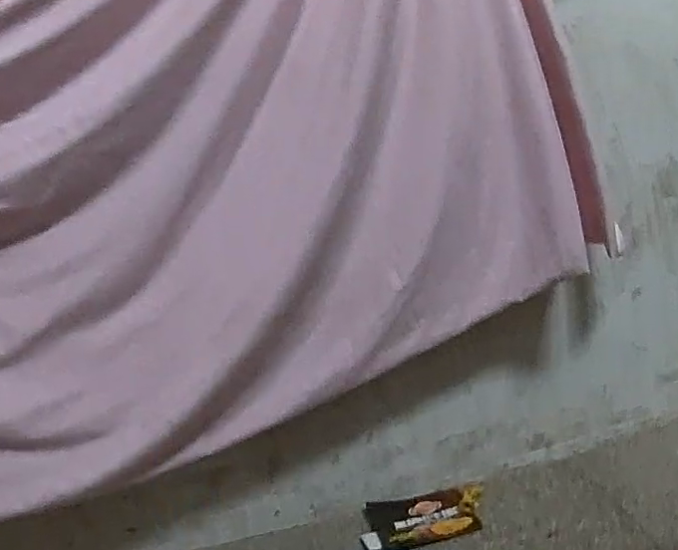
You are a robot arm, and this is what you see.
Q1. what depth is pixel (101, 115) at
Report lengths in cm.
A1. Pixel (101, 115) sits about 90.5 centimeters away.

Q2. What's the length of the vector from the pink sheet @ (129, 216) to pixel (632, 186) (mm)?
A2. Best guess: 943 millimeters.

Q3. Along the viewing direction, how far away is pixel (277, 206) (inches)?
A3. I'd say 37.9 inches.

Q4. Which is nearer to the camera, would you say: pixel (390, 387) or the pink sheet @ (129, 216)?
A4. The pink sheet @ (129, 216) is closer.

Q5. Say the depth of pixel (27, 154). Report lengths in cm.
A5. I'd say 89.1 centimeters.

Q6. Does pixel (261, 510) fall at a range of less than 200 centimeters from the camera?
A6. Yes.

